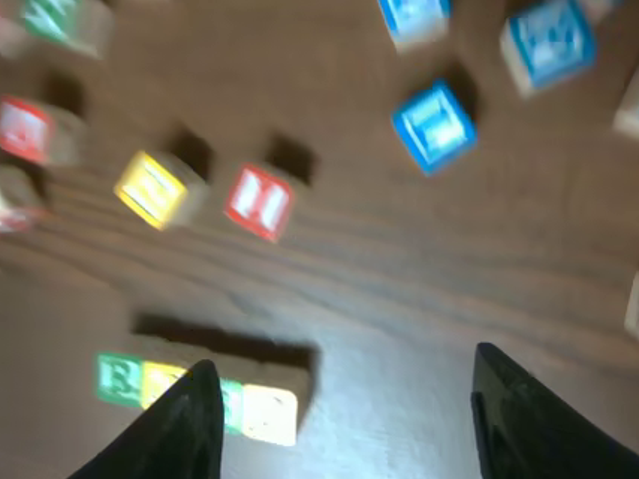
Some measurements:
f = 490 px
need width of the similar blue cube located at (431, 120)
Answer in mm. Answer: 30 millimeters.
